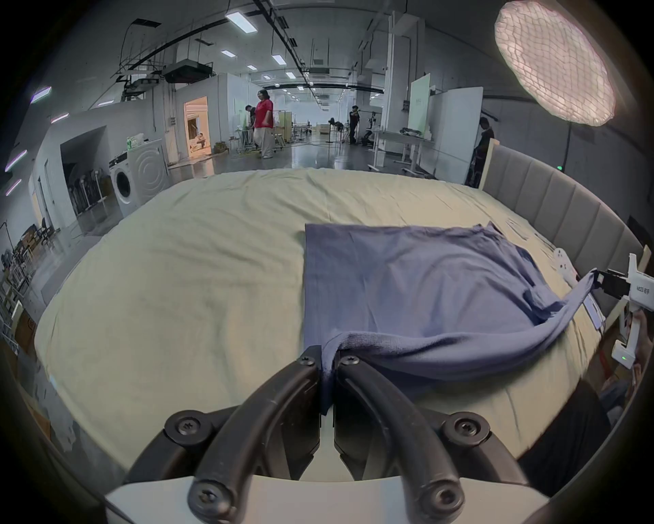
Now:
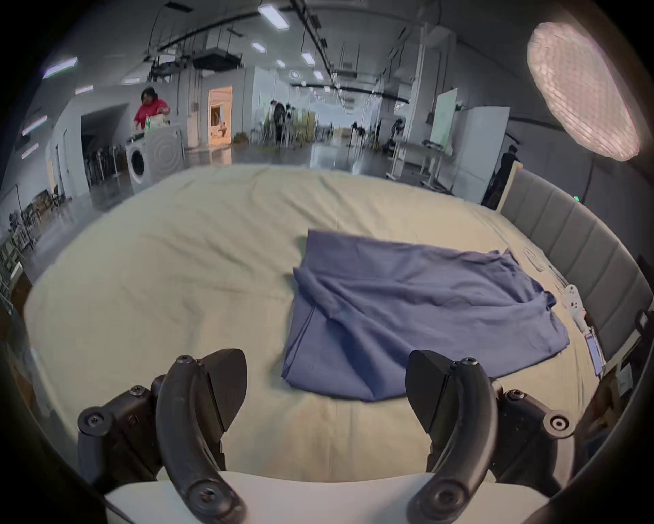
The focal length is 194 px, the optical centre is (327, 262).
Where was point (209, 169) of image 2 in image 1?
[198, 180]
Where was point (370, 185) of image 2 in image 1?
[354, 178]
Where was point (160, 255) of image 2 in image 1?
[170, 265]
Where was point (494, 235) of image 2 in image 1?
[477, 210]
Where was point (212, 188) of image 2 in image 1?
[206, 198]
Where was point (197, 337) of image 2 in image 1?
[224, 329]
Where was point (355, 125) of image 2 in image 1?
[332, 121]
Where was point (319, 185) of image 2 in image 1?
[307, 184]
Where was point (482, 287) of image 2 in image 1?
[468, 257]
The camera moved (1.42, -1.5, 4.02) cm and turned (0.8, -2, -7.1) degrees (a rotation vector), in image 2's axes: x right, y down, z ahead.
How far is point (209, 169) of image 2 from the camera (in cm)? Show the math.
In image 1: (198, 180)
Lens distortion: too large to triangulate
Depth ≈ 78.4 cm
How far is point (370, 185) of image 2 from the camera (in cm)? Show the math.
In image 1: (354, 178)
Lens distortion: small
With the camera's turn undone = (354, 178) rotated by (-0.8, 2, 7.1) degrees = (371, 185)
Disparity in x = 371 - 370 = 1 px, too small to triangulate
Depth ≈ 70.7 cm
